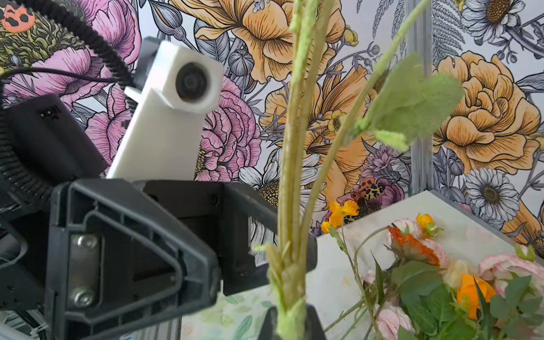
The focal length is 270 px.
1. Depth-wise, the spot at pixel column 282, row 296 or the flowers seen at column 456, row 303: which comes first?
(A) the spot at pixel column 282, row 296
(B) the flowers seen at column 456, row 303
(A) the spot at pixel column 282, row 296
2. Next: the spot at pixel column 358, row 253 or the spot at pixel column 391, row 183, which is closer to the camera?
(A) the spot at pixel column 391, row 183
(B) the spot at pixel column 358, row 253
(B) the spot at pixel column 358, row 253
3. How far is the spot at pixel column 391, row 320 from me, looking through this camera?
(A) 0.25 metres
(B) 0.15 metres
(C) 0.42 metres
(C) 0.42 metres
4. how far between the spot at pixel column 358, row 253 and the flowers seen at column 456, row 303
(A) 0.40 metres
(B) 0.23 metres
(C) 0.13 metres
(B) 0.23 metres
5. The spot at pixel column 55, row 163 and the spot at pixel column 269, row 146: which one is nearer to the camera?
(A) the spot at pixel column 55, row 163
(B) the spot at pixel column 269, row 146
(A) the spot at pixel column 55, row 163
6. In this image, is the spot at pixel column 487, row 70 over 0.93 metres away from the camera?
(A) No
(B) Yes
(A) No
